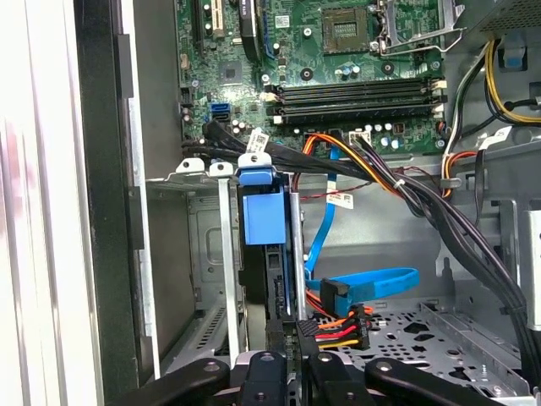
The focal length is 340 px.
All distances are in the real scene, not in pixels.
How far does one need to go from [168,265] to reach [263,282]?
0.106 metres

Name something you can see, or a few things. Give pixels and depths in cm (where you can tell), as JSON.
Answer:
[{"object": "disk", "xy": [262, 211], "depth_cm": 17.6}, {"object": "blue data cable", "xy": [372, 284]}]

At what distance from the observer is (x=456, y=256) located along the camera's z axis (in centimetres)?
21.2

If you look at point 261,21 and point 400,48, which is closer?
point 261,21

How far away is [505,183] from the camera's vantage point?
0.763 ft

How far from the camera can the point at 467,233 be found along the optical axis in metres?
0.232

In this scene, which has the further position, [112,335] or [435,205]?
[435,205]

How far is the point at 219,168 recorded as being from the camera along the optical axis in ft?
0.584

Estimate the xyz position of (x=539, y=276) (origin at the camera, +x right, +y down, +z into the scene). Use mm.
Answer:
(136, 35, 166)

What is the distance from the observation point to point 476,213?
0.798ft

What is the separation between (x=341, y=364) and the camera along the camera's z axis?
0.361ft

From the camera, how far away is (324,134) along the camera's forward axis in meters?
0.279

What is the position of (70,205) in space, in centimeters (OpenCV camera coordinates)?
(-20.5, -0.2, 34.5)

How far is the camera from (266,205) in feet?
0.578

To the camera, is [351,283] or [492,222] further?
[492,222]

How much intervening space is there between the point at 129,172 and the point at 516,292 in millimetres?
229

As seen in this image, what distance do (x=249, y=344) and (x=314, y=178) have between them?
0.188 metres

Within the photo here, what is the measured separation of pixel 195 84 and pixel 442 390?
0.304 m
